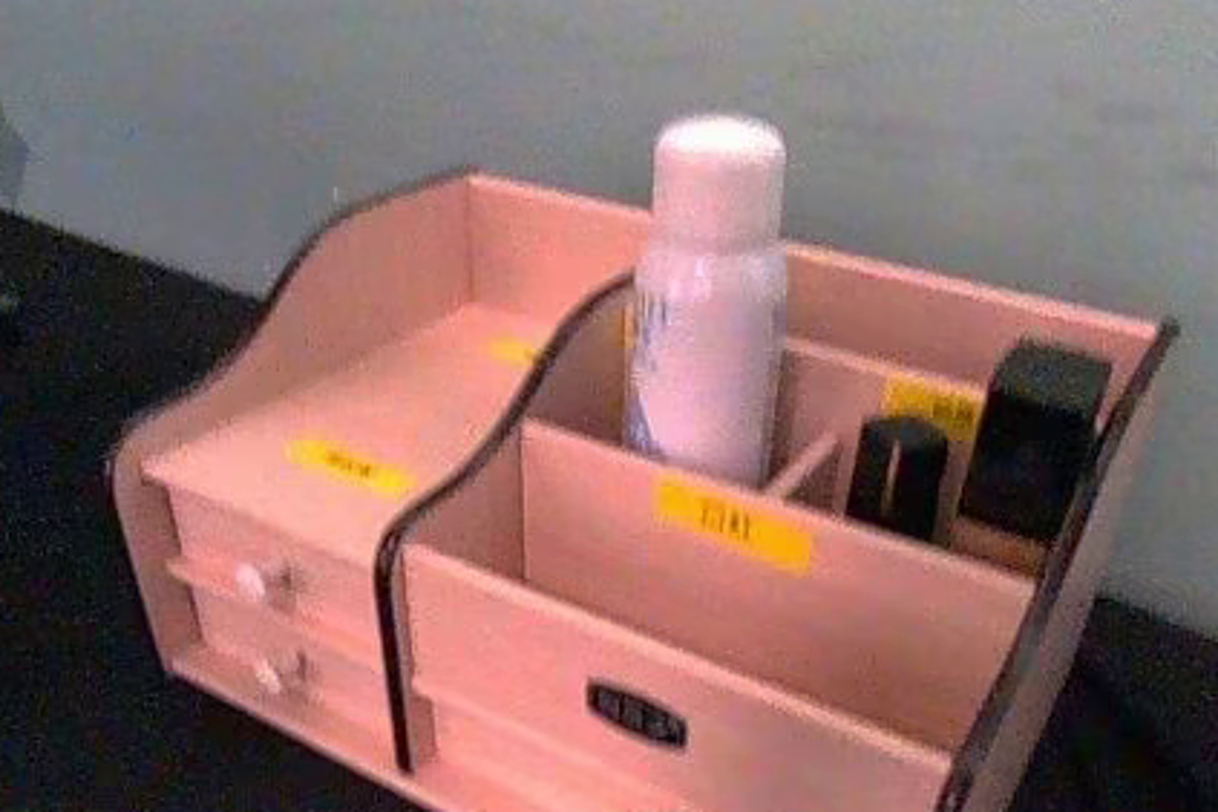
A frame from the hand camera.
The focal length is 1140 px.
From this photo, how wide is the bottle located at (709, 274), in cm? 4.0
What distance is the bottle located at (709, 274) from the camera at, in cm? 30.7
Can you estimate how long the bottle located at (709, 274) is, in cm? 9.8
